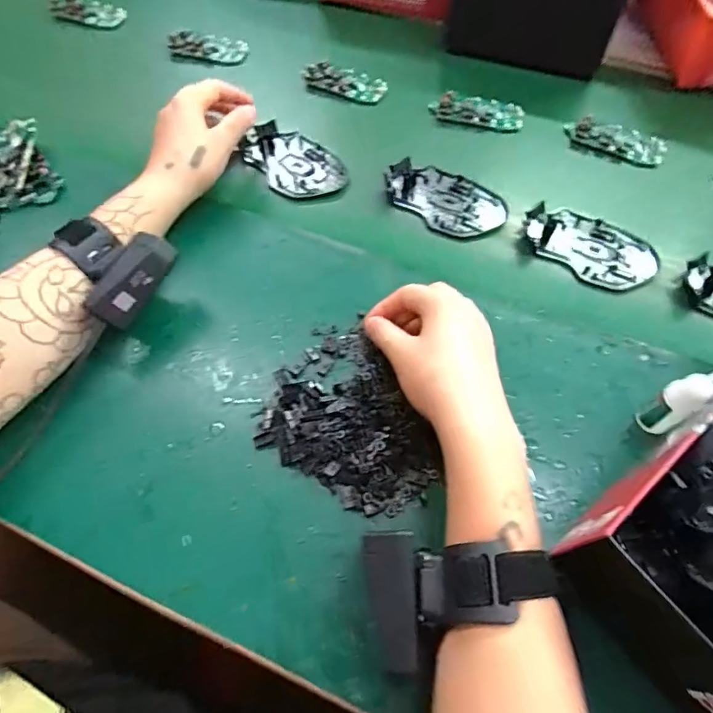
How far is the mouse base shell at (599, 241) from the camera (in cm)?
43.1
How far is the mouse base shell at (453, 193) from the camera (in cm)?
46.0
